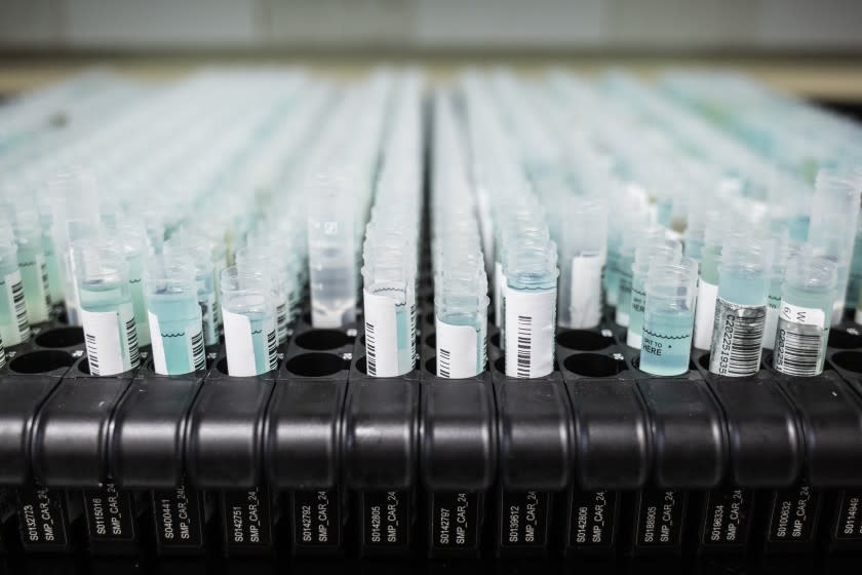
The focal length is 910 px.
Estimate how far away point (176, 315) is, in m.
0.30
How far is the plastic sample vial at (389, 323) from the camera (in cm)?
29.7
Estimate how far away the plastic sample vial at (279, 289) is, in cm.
33.0
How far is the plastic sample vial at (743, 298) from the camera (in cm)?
29.6
